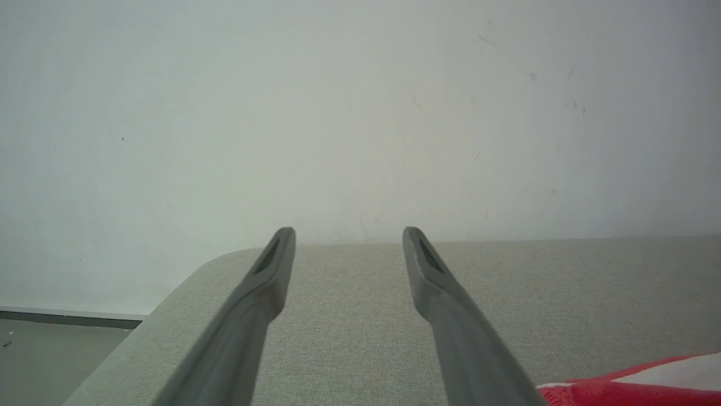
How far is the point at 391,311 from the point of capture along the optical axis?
1.054ft

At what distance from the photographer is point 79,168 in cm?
65.6

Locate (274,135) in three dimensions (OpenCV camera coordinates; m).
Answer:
(-0.181, -0.167, 0.575)

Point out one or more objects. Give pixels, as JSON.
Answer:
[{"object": "garment", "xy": [636, 383]}]

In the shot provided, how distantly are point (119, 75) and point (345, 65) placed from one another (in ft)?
1.586

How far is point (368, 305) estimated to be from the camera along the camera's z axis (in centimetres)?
33.5

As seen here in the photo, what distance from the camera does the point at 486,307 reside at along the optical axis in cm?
31.0

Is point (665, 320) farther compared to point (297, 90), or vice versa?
point (297, 90)

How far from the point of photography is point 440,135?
1.765ft

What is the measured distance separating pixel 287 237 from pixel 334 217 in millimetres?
543

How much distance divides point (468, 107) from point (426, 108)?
7.8 cm

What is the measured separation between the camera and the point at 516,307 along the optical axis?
307 mm

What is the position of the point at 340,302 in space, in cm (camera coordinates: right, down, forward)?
(-2.6, 10.9, 34.6)

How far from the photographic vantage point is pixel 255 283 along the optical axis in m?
0.078

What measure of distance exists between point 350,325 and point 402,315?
2.37 inches

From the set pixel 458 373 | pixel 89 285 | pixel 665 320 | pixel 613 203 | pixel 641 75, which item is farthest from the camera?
pixel 89 285

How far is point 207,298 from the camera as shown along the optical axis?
1.300 ft

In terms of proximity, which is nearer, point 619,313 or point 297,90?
point 619,313
